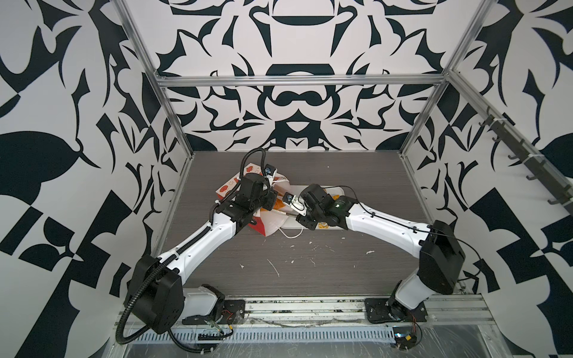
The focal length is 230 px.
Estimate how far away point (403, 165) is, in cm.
121.1
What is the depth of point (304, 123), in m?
1.147
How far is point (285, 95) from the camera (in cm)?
102.3
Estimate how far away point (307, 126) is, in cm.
115.3
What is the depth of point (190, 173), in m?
1.185
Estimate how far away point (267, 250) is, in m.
0.892
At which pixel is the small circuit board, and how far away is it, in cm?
(405, 338), 71.1 cm
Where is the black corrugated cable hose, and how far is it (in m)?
(119, 328), 0.354 m
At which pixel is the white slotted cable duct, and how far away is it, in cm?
(292, 333), 71.5 cm
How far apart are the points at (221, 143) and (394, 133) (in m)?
0.927
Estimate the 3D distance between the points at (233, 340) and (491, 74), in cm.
119.6
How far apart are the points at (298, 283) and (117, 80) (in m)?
0.934
